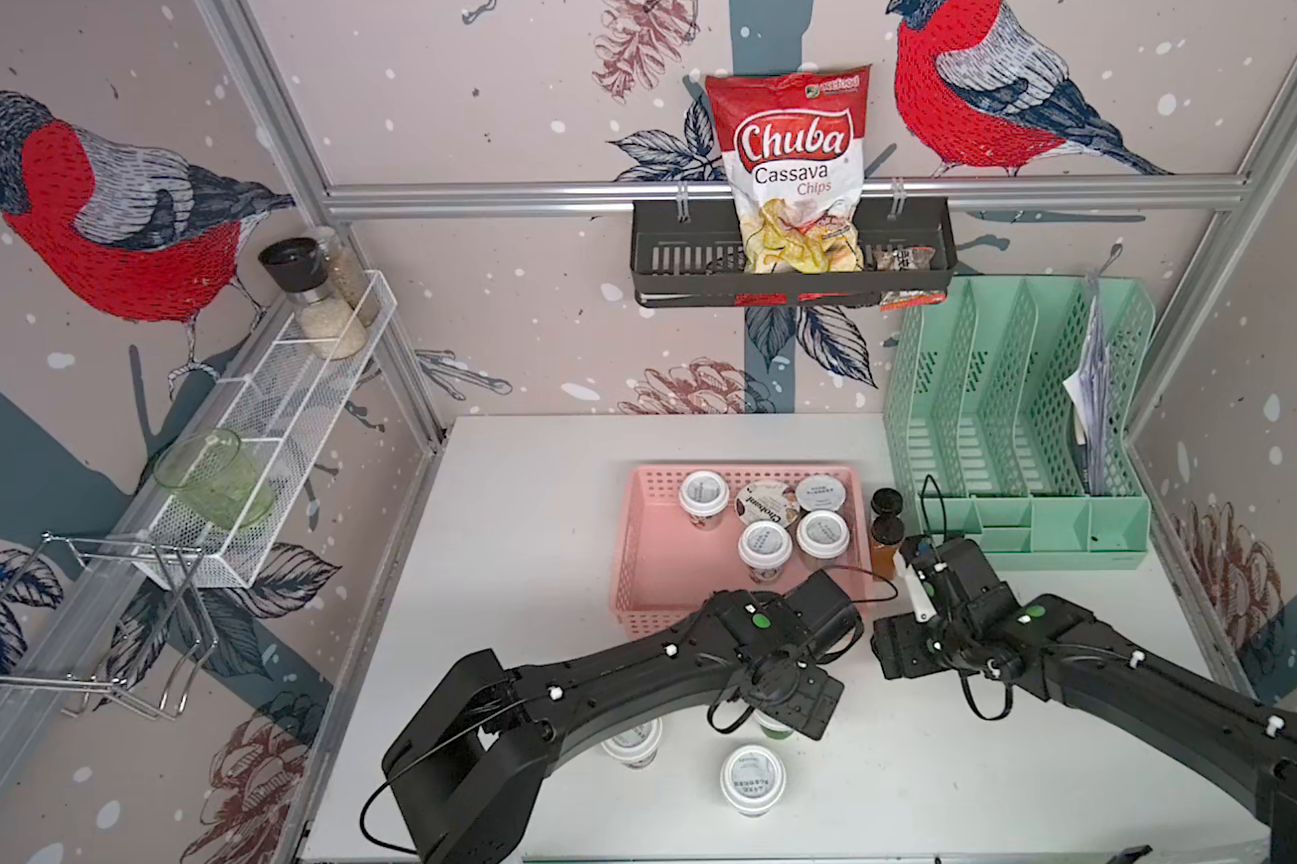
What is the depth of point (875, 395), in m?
1.255
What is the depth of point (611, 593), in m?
0.941
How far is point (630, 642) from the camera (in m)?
0.545
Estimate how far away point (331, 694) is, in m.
0.984
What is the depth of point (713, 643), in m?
0.569
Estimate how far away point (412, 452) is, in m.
1.267
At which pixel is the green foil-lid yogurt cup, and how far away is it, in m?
(816, 493), 1.063 m
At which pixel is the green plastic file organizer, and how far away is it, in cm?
(1006, 404), 112.1 cm
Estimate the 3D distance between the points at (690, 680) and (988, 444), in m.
0.821
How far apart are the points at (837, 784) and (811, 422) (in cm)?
60.2
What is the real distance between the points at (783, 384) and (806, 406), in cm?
5.8
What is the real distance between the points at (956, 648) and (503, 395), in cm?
87.0
